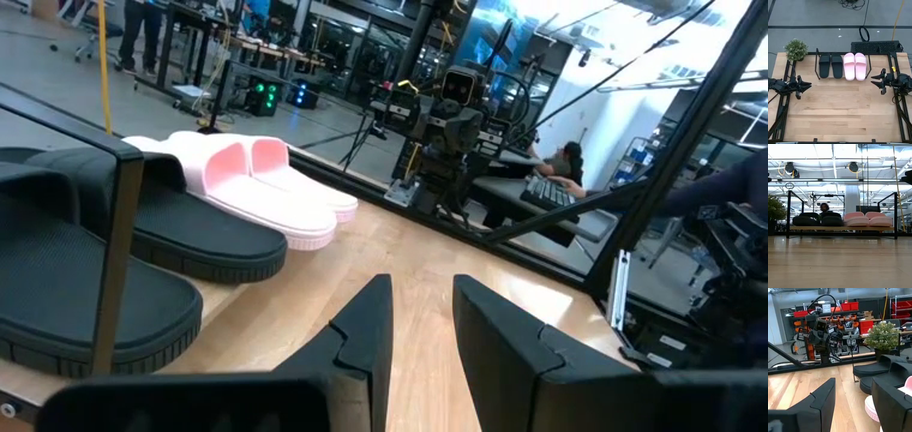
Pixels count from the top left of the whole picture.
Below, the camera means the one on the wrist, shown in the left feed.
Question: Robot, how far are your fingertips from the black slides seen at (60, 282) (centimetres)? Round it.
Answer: 22 centimetres

